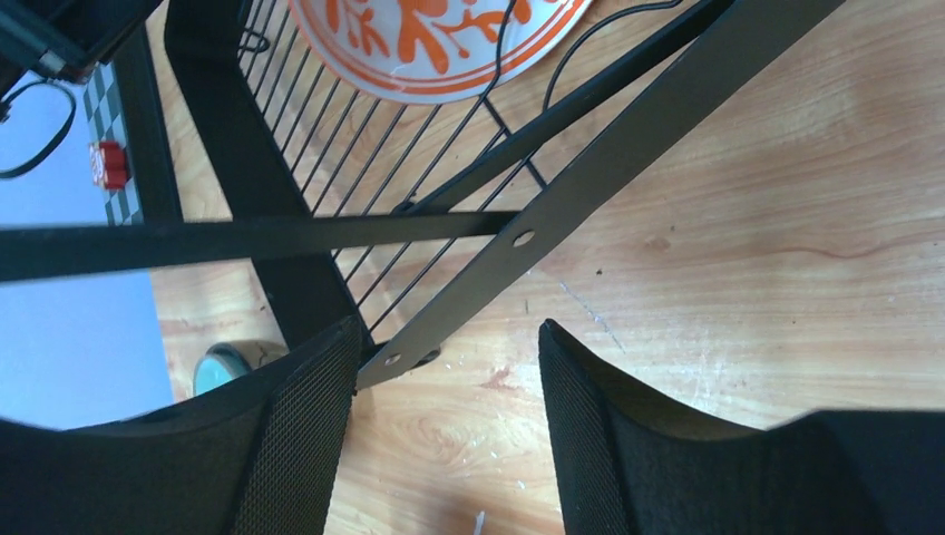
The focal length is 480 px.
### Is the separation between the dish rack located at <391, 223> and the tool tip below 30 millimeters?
No

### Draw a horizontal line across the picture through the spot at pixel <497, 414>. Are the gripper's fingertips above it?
Yes

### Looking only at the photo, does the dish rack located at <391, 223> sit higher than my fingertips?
Yes

